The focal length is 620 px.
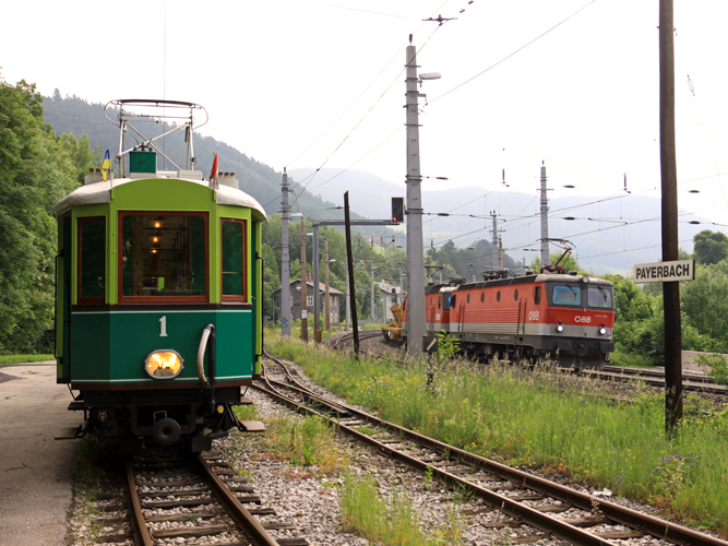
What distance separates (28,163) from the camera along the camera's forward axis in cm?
3210

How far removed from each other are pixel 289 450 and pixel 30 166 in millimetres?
29612

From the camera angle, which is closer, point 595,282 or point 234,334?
point 234,334

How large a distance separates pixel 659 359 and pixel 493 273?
31.0ft

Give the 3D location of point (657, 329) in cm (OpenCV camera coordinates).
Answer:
(1278, 245, 2676)

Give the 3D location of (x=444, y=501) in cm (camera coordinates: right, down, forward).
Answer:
(86, 243, 659)

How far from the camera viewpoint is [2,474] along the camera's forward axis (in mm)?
7618

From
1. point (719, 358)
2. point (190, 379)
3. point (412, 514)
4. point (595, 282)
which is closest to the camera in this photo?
point (412, 514)

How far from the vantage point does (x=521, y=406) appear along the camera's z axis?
33.8 feet

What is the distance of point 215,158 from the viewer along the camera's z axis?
24.3 ft

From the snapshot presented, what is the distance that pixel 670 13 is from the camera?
866 centimetres

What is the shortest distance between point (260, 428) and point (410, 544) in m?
3.79

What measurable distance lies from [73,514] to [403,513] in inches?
129

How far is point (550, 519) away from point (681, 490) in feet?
5.51

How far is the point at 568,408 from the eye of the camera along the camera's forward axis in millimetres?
9793

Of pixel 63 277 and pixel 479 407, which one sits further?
pixel 479 407

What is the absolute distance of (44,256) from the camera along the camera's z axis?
3595 centimetres

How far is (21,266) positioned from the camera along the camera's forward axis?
102ft

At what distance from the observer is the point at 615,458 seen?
732 centimetres

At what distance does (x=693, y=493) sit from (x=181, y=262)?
6.02 meters

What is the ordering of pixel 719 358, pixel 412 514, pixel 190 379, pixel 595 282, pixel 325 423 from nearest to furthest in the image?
1. pixel 412 514
2. pixel 190 379
3. pixel 719 358
4. pixel 325 423
5. pixel 595 282

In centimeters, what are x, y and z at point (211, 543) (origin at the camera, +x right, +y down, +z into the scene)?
(-129, 229, 529)

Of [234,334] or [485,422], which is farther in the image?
[485,422]
